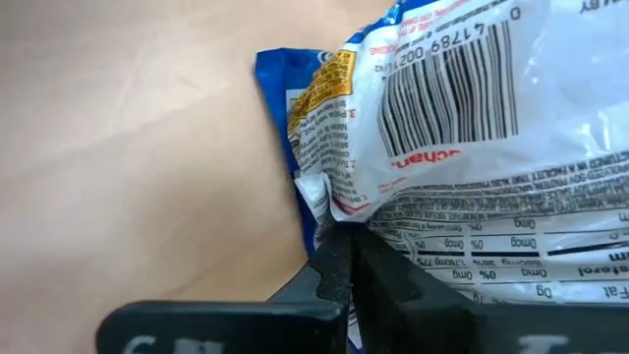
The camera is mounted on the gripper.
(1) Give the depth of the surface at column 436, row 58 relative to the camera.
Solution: 71 mm.
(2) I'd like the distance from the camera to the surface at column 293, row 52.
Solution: 113 mm.
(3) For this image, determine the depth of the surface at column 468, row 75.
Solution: 68 mm.
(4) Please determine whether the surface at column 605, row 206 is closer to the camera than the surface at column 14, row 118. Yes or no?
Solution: Yes.
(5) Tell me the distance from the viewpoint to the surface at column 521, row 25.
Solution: 61 mm.
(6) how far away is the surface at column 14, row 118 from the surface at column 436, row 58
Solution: 111 mm.
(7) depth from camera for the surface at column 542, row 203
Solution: 69 mm.
